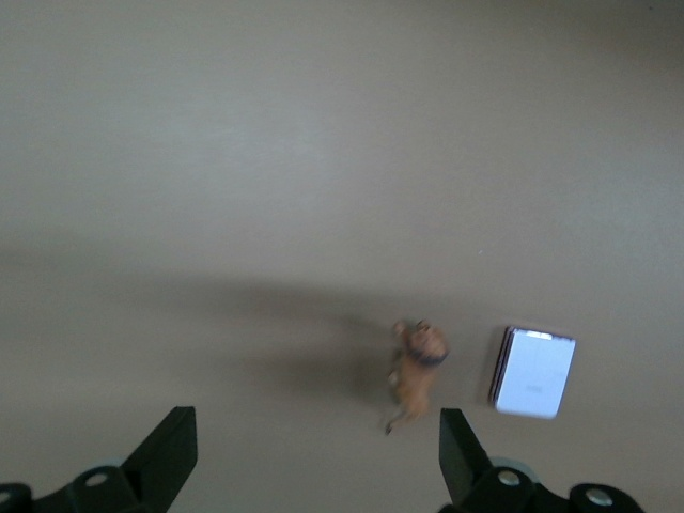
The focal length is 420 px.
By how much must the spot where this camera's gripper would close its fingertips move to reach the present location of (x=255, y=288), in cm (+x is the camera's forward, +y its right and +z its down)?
(22.2, -7.3, -3.7)

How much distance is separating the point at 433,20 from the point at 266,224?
0.245m

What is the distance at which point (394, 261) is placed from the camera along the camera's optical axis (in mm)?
403

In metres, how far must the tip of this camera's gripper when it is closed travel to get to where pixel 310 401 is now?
0.255

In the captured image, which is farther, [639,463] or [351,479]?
[639,463]

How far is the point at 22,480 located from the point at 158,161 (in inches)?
12.36

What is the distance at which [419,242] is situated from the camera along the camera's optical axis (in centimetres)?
40.5

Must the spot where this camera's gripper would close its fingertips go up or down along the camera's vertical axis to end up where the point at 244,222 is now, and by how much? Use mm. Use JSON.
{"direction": "up", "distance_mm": 97}

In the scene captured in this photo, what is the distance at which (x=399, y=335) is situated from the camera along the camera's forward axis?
0.410m

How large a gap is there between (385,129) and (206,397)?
0.994ft

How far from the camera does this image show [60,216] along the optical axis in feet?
1.161

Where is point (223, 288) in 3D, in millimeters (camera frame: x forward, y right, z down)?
(382, -112, 25)

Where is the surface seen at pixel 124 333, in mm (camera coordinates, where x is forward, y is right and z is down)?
(373, -200, 66)

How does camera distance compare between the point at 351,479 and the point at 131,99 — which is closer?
the point at 131,99

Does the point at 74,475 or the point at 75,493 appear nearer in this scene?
the point at 75,493

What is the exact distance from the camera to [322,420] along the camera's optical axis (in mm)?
411

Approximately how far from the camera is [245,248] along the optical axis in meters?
0.380

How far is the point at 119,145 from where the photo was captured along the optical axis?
1.162 feet

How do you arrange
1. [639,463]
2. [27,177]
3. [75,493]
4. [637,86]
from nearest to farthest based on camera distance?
[75,493]
[27,177]
[637,86]
[639,463]

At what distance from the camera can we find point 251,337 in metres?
0.391

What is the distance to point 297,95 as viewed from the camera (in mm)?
372

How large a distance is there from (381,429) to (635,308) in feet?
1.008

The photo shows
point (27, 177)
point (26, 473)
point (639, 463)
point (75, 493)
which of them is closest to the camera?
point (75, 493)

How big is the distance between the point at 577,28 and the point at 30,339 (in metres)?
0.589

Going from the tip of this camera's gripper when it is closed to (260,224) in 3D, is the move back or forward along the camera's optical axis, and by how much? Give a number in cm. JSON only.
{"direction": "forward", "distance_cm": 21.6}

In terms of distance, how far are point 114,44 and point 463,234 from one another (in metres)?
0.354

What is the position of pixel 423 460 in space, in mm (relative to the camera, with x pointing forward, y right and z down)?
(432, 82, 209)
